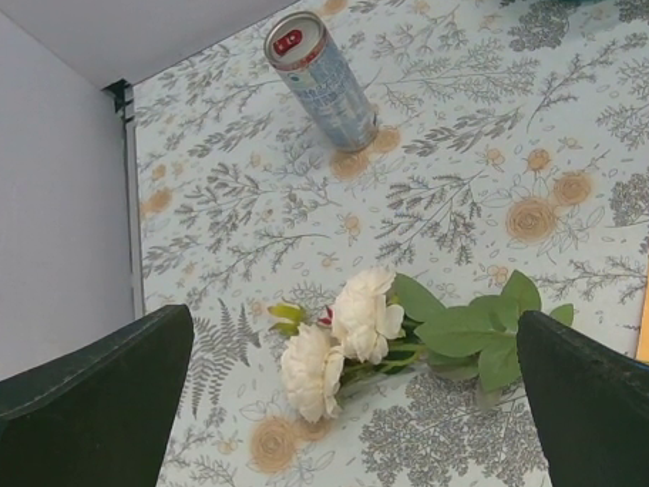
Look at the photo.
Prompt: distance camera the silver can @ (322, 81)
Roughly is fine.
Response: 45 cm.

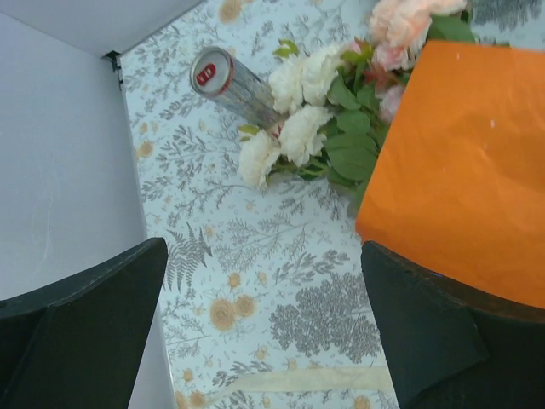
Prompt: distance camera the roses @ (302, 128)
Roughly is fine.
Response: 38 cm.

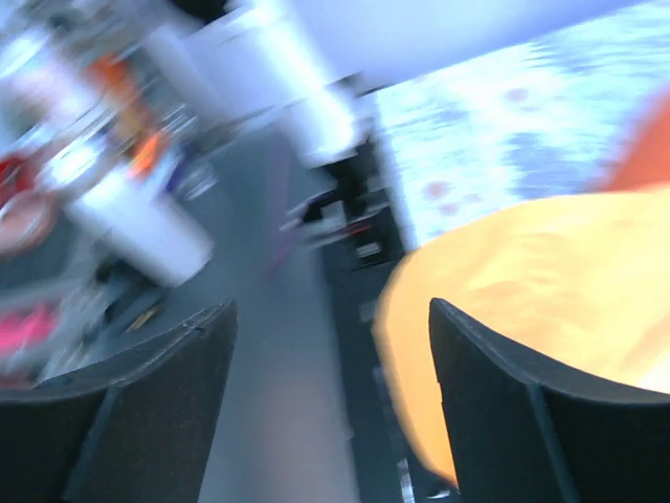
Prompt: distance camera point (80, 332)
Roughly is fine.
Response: 63 cm.

